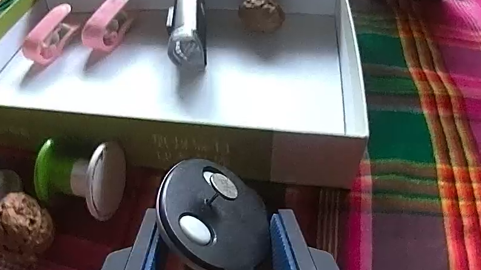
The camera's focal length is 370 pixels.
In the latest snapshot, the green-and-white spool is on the left.
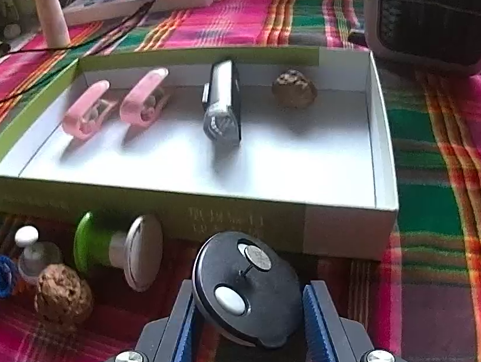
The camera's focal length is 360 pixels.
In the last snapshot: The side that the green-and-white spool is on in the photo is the left.
